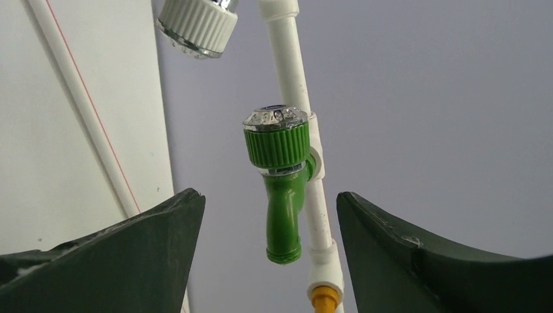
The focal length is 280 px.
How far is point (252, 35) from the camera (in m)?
0.742
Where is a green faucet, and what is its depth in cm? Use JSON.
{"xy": [275, 125], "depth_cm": 15.0}
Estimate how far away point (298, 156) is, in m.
0.159
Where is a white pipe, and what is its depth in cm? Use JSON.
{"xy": [108, 163], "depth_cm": 51.5}
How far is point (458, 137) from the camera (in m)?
0.632
